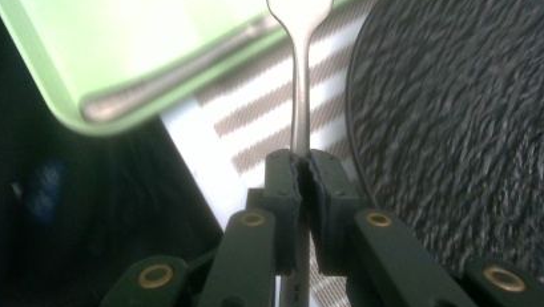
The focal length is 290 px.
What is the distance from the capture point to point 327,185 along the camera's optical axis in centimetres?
7.7

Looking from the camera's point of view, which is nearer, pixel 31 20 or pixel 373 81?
pixel 373 81

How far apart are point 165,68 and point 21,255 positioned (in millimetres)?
132

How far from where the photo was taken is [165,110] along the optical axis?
0.546ft

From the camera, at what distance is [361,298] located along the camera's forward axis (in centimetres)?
6.3

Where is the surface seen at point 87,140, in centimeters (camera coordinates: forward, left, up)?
(16.6, 10.7, 0.8)

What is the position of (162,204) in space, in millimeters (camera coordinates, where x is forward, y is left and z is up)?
(160, 60, -28)

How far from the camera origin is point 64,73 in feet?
0.554

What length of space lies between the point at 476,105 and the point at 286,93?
103 mm

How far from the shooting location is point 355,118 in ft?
0.465

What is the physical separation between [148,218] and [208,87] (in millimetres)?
81

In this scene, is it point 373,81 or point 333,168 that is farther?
point 373,81

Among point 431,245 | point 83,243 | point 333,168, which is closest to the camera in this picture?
point 333,168

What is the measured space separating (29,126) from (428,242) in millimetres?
226

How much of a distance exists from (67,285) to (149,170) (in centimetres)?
7.6

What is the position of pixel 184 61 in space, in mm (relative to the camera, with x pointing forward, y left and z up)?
(169, 51, 54)

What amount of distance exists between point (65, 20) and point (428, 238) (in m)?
0.235

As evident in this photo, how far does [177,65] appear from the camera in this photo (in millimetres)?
168

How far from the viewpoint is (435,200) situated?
0.143 m

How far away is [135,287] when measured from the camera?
5.0cm

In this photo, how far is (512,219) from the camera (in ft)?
0.472

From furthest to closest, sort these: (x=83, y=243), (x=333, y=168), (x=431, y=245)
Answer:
(x=83, y=243) > (x=431, y=245) > (x=333, y=168)

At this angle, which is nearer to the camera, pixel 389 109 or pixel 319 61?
pixel 389 109
